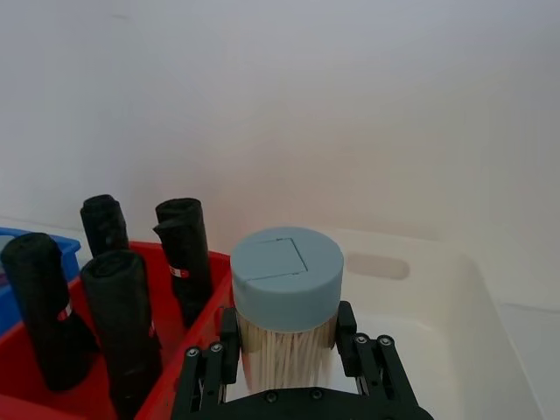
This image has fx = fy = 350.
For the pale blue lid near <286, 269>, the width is 4.1 cm.
